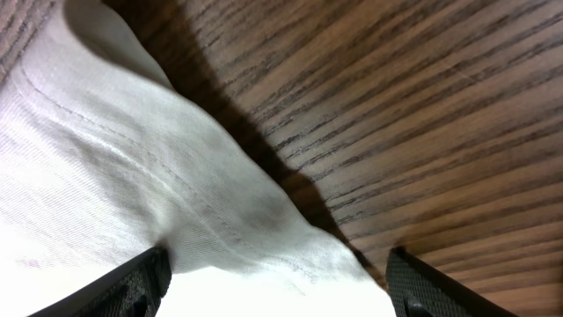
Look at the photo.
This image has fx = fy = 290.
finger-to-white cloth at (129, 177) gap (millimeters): 53
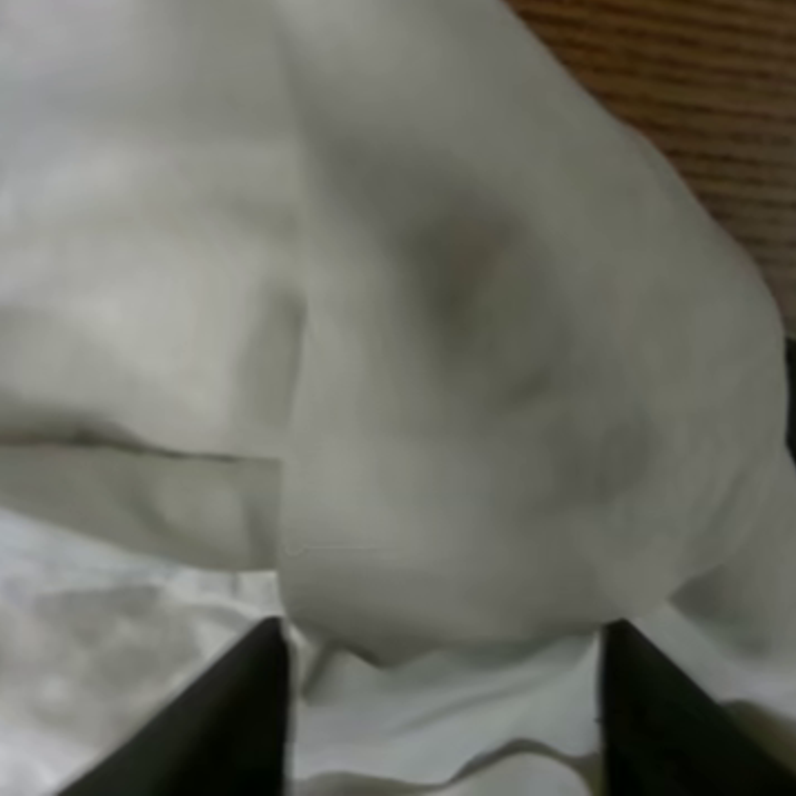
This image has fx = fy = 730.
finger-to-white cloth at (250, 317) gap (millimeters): 54
